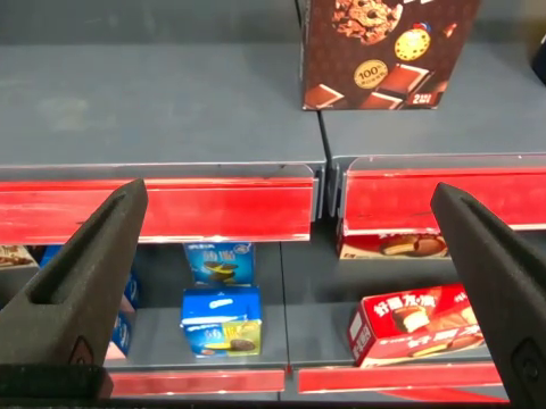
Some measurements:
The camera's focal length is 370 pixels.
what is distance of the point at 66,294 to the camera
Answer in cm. 7.8 centimeters.
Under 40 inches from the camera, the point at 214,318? Yes.
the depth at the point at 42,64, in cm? 27.7 centimeters.
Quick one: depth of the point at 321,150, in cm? 22.3 centimeters.
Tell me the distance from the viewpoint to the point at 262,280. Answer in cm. 62.1 centimeters.
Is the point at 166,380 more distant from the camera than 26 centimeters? Yes.
